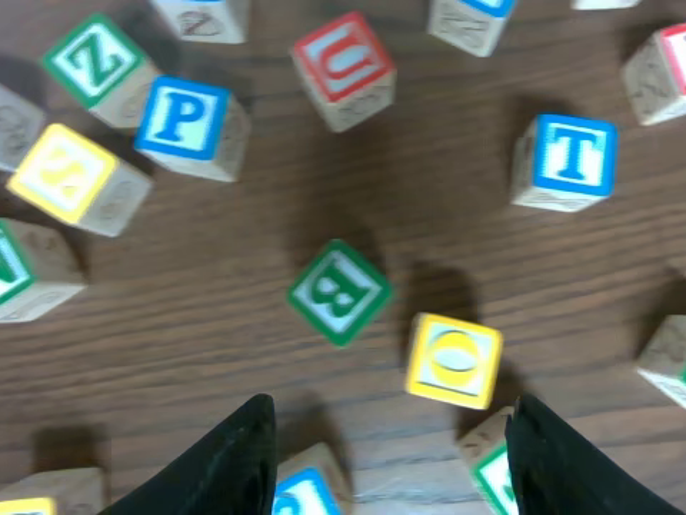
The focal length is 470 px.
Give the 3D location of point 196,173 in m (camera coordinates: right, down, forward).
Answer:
(-0.062, -0.036, 0.205)

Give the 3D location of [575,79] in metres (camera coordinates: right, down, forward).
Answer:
(0.107, -0.082, 0.204)

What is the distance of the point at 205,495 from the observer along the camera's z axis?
68 millimetres

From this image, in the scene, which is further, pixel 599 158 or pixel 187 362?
pixel 187 362

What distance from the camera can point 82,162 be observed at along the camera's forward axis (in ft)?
0.601

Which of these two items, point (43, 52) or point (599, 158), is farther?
point (43, 52)

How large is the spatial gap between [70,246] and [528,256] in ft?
0.652

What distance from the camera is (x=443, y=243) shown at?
0.200 metres

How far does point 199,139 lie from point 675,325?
0.206 m

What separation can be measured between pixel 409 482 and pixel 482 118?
0.162m

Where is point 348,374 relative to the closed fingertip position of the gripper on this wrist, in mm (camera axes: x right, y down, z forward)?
(-6, 15, 103)

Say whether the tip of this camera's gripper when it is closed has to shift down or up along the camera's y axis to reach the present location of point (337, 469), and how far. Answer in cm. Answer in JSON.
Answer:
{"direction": "down", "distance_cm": 5.3}

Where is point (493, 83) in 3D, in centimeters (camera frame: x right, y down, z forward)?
(6.9, -8.0, 20.7)

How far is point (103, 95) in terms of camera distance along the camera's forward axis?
0.186 meters

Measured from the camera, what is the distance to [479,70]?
8.18 inches

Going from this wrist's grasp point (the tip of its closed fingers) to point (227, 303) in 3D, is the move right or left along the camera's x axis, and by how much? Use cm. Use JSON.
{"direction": "left", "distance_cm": 5.7}

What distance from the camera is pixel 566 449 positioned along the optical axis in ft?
0.216

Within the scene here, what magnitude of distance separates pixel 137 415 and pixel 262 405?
136 millimetres

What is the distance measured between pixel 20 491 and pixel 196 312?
8.7 centimetres

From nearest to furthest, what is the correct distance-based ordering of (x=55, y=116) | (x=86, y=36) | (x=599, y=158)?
(x=599, y=158) → (x=86, y=36) → (x=55, y=116)

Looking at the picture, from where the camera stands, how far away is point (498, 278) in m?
0.197

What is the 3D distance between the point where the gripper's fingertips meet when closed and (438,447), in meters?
0.111

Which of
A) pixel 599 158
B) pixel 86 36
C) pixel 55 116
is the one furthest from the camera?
pixel 55 116

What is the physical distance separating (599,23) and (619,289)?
125 millimetres

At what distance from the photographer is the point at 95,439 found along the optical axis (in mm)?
202

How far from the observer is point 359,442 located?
19.4 cm

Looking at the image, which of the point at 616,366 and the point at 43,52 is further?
the point at 43,52
